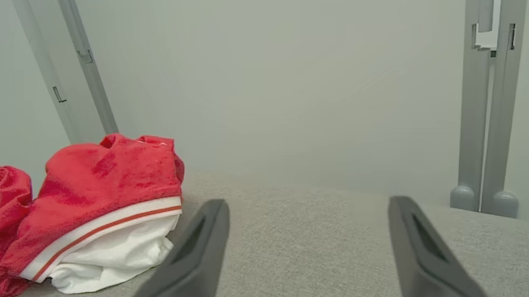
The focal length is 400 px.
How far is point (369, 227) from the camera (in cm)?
38.7
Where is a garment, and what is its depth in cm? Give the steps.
Position in the image: (97, 225)
Edge pixels: (72, 292), (127, 138)
Span in pixels = sqrt((127 - 72)^2 + (292 - 138)^2) = 164 px
True span ≈ 15.5 cm
Distance from the camera = focal length * true span / span in pixels = 400 * 15.5 / 164 = 37.8 cm
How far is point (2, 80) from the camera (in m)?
0.773
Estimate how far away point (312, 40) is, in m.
0.726
